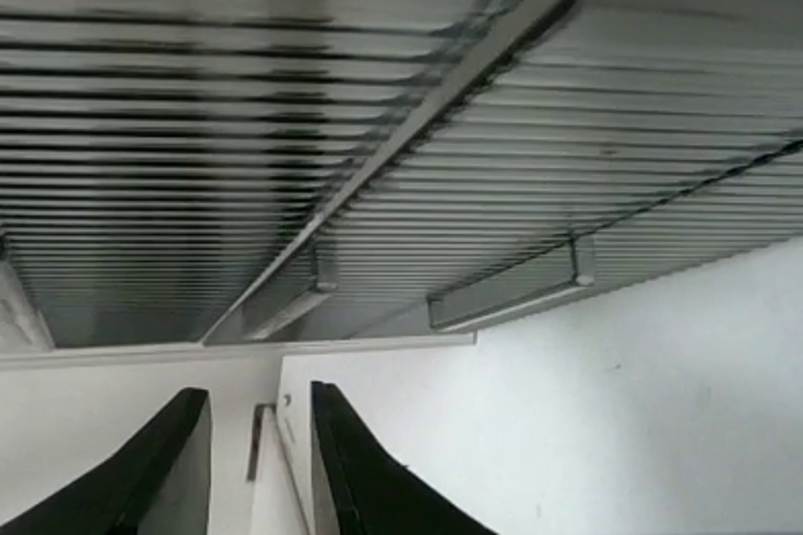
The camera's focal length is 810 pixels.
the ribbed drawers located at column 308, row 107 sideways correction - 0.7 centimeters right.
